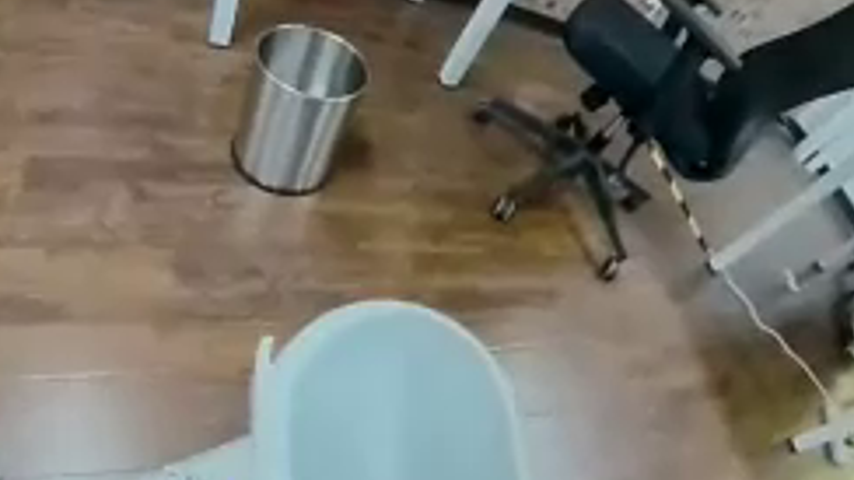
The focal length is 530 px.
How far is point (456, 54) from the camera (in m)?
1.575
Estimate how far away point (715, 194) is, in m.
2.181
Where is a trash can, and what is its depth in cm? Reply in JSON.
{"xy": [306, 106], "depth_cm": 96.8}
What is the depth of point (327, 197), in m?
1.210
